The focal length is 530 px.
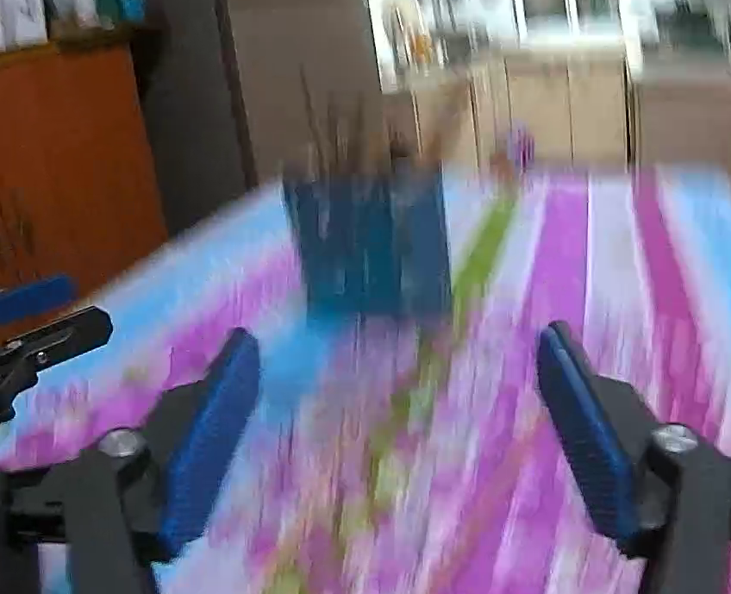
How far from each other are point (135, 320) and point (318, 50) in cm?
89.9

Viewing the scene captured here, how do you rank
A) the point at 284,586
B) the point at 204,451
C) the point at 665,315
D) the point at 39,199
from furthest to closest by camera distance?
1. the point at 39,199
2. the point at 665,315
3. the point at 284,586
4. the point at 204,451

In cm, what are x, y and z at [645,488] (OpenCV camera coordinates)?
(4.3, 3.2, 7.1)

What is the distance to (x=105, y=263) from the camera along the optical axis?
3.550 feet

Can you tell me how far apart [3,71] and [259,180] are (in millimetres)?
604

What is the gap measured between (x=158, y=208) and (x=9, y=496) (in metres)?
1.225

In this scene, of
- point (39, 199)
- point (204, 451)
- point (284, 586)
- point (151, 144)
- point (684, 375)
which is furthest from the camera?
point (151, 144)

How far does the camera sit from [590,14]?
2.991m

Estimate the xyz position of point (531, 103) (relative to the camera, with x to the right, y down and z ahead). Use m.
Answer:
(1.011, -1.161, 2.951)

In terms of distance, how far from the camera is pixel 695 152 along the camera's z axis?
1.449 meters

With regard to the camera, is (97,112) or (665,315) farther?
(97,112)

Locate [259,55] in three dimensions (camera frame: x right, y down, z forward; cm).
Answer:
(-23.6, -51.1, 104.2)

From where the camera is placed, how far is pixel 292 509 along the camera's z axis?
0.313 metres

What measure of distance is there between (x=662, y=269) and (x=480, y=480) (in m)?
0.317

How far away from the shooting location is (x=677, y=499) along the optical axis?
64 mm

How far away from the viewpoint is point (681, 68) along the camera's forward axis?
149.2cm

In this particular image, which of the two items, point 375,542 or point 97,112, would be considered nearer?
point 375,542

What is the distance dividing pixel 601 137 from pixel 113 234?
2.798m

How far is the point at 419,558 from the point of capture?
269 millimetres

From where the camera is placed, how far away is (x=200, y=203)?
1.248 meters

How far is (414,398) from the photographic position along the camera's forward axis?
0.393m

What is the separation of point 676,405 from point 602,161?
3.046 meters

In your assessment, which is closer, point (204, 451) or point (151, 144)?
point (204, 451)
